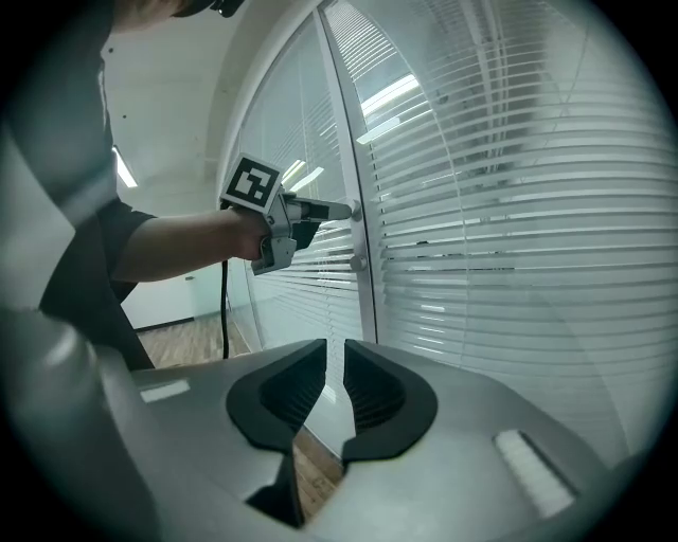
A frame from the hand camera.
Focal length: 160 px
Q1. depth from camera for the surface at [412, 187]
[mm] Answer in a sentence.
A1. The distance between the lens and the surface at [412, 187] is 230 mm.

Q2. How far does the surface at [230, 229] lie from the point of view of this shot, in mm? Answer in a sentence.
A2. From the lens, the surface at [230, 229] is about 188 mm away.

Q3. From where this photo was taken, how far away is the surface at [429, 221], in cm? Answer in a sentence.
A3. The surface at [429, 221] has a depth from the camera of 22.2 cm.

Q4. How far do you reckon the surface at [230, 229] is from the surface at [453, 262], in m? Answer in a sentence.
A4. The surface at [230, 229] and the surface at [453, 262] are 0.320 m apart.

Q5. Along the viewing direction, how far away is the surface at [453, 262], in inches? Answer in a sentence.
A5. The camera sees the surface at [453, 262] at a depth of 8.1 in.

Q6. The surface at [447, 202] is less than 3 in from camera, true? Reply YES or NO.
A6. NO

